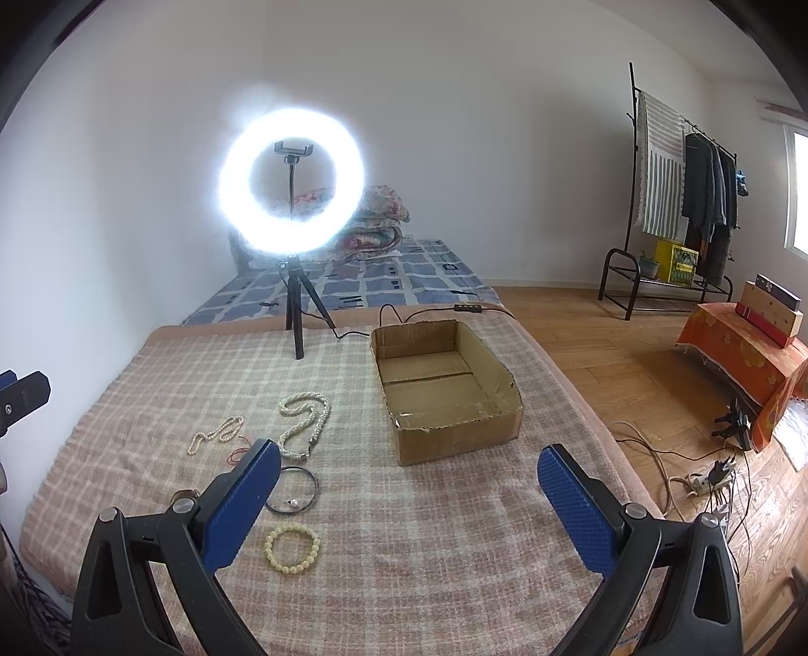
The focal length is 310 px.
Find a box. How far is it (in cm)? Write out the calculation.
Pixel: (453, 399)
Edge pixels: (385, 398), (507, 369)
Apparent size = √((507 - 385)² + (398 - 369)²) = 125 px
Real size ≈ 19.0 cm
Depth = focal length · real size / apparent size = 310 · 19.0 / 125 = 47.1 cm
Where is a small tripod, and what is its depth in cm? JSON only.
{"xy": [293, 156], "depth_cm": 44.4}
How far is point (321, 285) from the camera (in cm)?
102.9
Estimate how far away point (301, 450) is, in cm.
38.5
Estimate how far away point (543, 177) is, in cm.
159.2
